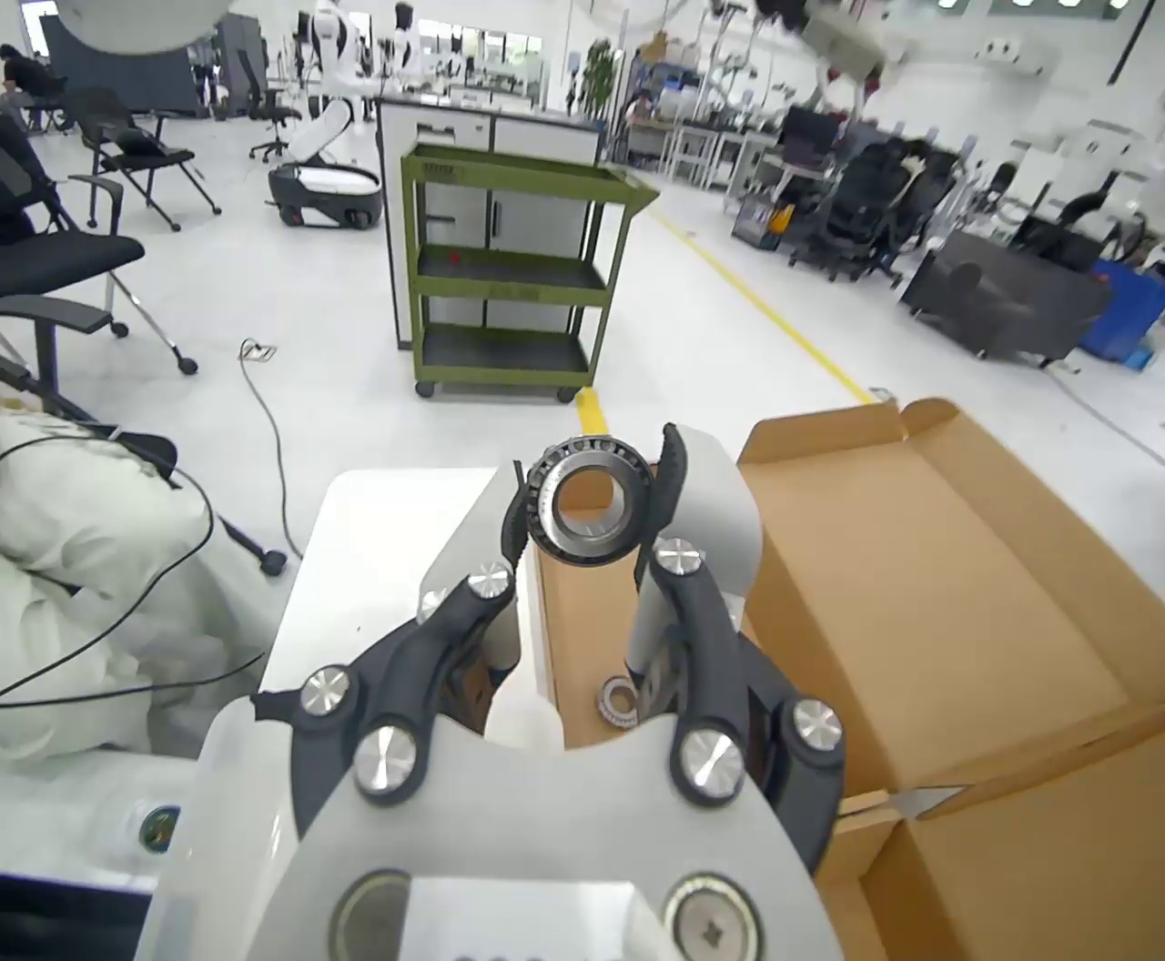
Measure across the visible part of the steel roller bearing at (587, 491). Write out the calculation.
Real span ~ 3.6 cm
Endpoints: (578, 565), (595, 436)
Apparent span = sqrt((595 - 578)**2 + (565 - 436)**2) = 130 px
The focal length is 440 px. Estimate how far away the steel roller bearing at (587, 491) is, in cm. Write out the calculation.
Depth = focal length * real span / apparent span = 440 * 3.6 / 130 = 12.2 cm
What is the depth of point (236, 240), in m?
2.459
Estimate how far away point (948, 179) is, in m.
2.957
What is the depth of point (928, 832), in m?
0.236
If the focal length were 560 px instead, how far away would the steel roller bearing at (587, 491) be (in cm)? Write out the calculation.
Depth = focal length * real span / apparent span = 560 * 3.6 / 130 = 15.5 cm
